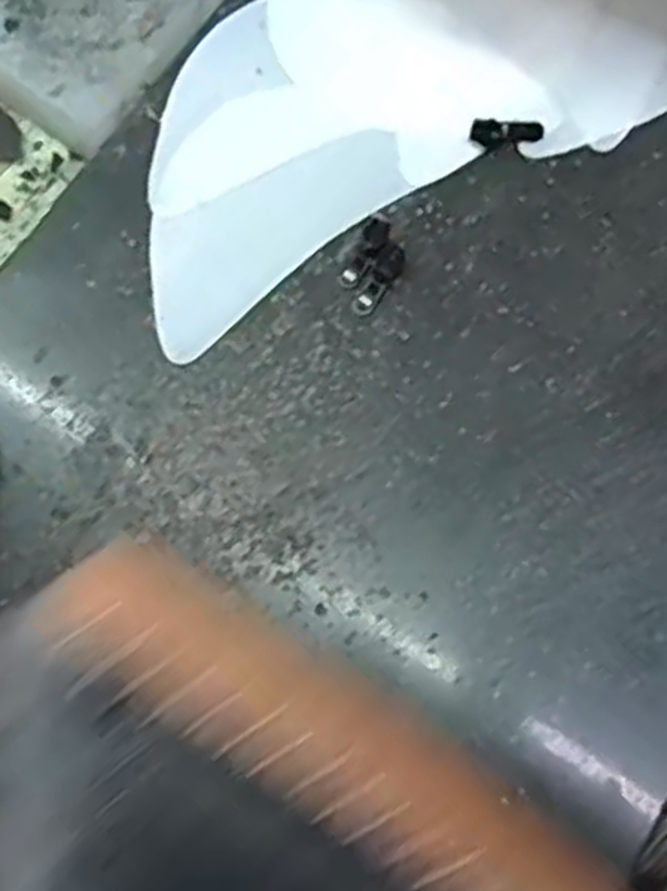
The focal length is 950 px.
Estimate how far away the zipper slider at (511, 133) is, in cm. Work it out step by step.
Endpoints: (469, 134), (544, 134)
Physical size ≈ 3.0 cm
Apparent size = 544 - 469 = 75 px
Distance = focal length × physical size / apparent size = 950 × 3.0 / 75 = 38.0 cm
